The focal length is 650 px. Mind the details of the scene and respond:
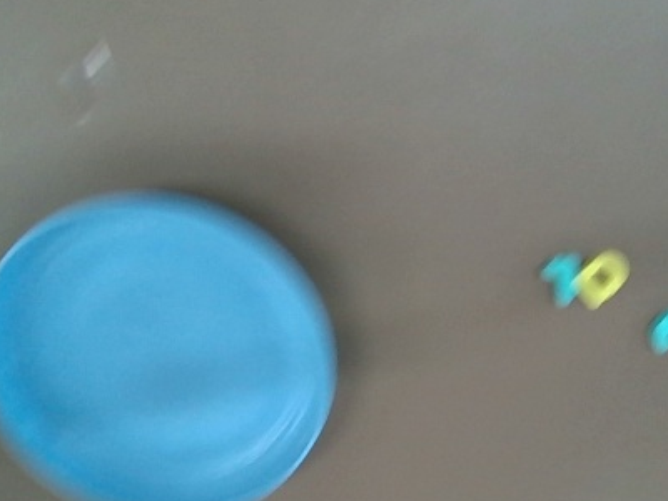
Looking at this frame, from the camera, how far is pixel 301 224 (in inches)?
14.35

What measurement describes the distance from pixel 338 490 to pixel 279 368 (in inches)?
3.81

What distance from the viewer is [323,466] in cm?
40.2

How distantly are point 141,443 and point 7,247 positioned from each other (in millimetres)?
137

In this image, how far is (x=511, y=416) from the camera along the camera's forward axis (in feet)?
1.28

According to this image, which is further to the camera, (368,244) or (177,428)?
(177,428)

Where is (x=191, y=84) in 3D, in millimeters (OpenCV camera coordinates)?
(-73, -85, 348)

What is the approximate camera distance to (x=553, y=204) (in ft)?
1.17

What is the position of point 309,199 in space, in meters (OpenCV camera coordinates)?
(-0.013, -0.027, 0.361)

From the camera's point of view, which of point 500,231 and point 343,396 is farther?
point 343,396

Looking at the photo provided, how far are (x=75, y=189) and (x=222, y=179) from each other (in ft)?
0.26

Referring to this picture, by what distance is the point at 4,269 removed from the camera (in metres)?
0.35

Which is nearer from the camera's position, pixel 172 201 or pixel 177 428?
pixel 172 201

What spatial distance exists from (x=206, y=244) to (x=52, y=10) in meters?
0.14

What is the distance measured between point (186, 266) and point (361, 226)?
3.94 inches

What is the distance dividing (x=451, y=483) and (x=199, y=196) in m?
0.24

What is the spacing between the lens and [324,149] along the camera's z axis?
354 millimetres

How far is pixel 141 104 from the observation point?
35.1cm

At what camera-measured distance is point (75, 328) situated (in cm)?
37.9

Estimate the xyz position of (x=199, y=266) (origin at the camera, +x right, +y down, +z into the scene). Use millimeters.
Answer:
(-74, 10, 366)

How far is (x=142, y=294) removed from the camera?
372mm
